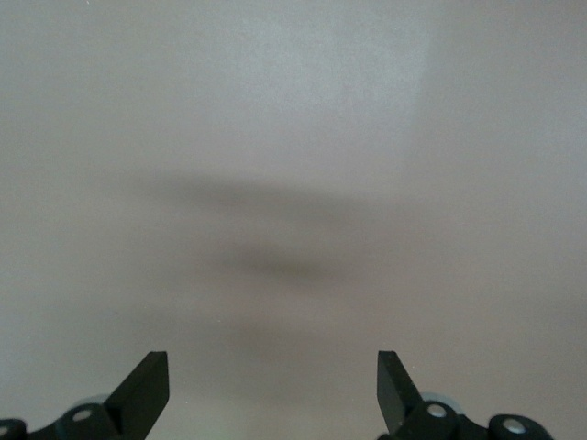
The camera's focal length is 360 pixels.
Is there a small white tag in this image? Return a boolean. False
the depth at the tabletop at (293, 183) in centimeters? 44
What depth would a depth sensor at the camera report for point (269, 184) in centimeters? 44
